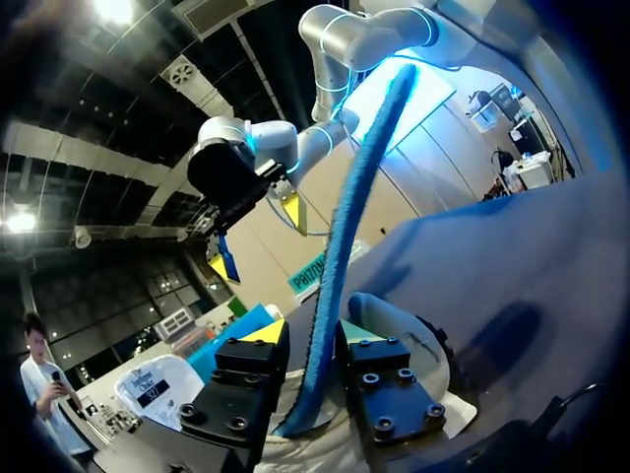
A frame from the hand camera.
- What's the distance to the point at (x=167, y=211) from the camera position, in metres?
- Maybe 4.732 metres.
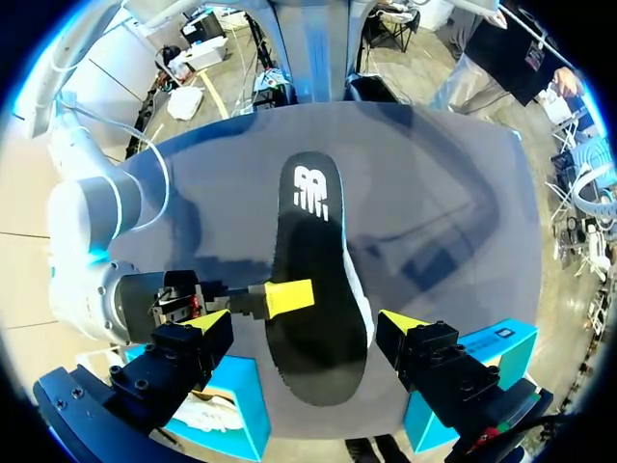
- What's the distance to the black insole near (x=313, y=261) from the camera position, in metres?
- Maybe 0.166 metres.
